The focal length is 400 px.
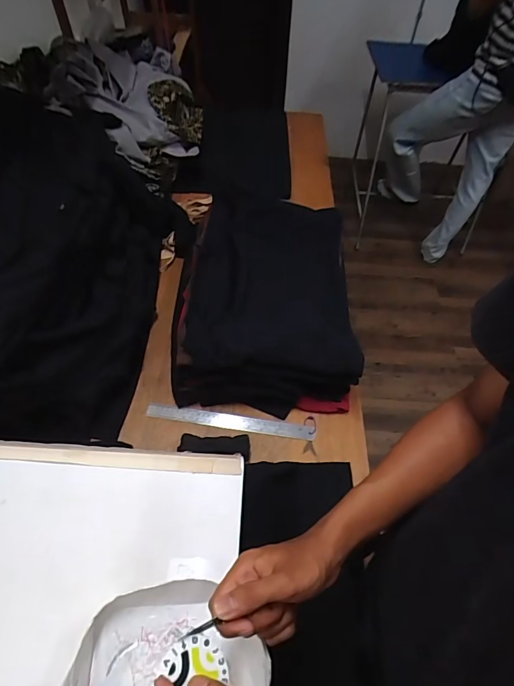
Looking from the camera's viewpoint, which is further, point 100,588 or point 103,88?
point 103,88

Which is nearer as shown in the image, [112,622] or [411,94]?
[112,622]

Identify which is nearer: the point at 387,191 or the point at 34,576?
the point at 34,576

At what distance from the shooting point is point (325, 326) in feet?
2.74

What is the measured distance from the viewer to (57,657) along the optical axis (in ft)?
1.40

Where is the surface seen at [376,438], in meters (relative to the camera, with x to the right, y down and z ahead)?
(0.474, 0.379, 1.577)

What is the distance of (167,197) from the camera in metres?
1.09

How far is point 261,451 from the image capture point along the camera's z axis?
746mm

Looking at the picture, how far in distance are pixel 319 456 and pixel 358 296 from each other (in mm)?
1437

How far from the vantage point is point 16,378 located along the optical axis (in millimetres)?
625

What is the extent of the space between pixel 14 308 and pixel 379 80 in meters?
2.49

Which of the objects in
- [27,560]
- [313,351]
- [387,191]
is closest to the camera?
[27,560]

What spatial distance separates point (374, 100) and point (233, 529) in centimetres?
263.3

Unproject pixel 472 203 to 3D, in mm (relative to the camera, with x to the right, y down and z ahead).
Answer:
(1072, -688, 2012)

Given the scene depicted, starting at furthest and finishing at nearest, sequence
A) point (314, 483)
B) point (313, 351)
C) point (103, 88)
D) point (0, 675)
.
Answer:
point (103, 88) > point (313, 351) > point (314, 483) > point (0, 675)

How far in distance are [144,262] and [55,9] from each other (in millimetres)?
991

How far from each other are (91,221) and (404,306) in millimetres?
1672

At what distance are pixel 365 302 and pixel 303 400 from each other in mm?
1377

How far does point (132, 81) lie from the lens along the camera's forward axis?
1.28m

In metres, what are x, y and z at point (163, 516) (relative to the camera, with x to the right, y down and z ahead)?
(-0.120, 0.225, 0.518)

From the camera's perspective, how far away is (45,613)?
17.66 inches

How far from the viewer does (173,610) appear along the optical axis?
0.45m

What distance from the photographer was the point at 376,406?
5.533ft
